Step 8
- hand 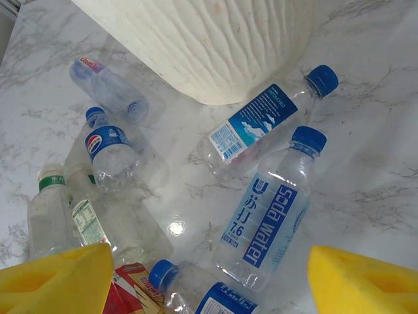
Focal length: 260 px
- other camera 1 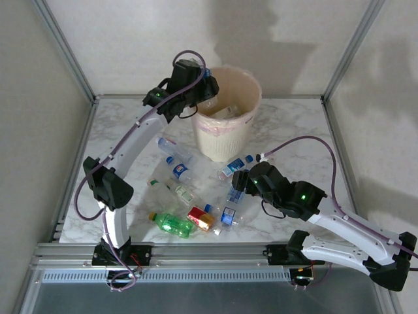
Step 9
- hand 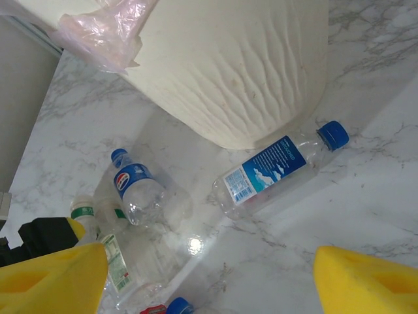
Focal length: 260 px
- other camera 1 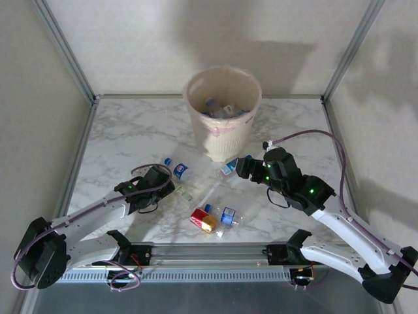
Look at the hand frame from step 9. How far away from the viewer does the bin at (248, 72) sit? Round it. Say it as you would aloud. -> Twenty-one centimetres.
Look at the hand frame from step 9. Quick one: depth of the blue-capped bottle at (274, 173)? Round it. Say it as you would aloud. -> Twenty-eight centimetres.
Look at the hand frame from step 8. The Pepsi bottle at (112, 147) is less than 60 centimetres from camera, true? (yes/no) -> Yes.
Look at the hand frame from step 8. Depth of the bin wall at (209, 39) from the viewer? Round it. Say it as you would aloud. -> Twenty-two centimetres.
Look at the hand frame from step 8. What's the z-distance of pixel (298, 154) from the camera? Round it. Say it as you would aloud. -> Twenty-five centimetres.
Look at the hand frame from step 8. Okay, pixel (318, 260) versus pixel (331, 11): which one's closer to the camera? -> Pixel (318, 260).
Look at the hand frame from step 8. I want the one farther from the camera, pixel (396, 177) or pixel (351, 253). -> Pixel (396, 177).
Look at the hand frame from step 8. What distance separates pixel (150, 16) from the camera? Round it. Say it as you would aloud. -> Nineteen centimetres.
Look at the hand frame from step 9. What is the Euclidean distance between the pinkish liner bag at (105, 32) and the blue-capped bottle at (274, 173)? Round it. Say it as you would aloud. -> Twenty centimetres.
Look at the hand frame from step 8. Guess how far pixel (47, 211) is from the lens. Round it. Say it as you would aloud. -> Thirty-four centimetres.
